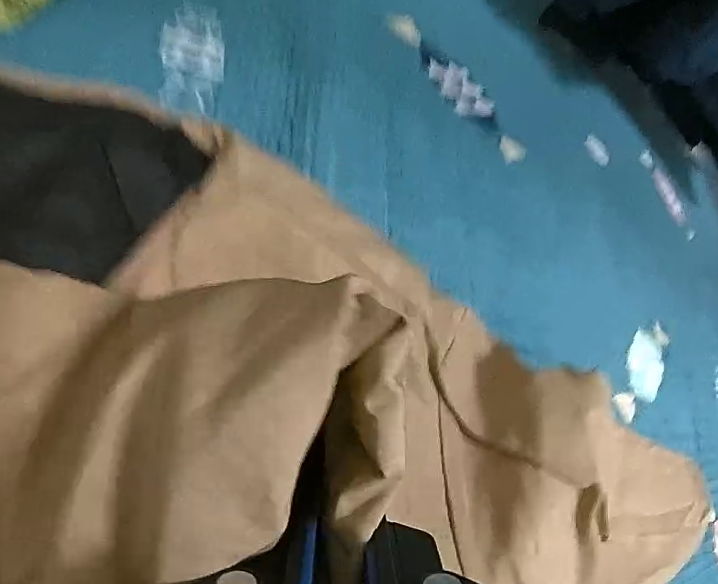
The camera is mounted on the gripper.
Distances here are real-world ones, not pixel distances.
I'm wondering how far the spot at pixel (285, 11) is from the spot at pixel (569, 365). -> 34.9 centimetres
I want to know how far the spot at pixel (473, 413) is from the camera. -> 26.1 centimetres
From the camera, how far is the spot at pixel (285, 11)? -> 33.9 centimetres
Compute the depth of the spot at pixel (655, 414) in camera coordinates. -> 43.0 centimetres
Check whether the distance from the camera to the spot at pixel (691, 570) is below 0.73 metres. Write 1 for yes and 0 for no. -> 1
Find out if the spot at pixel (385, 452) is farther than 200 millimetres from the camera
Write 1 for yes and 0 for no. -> 0
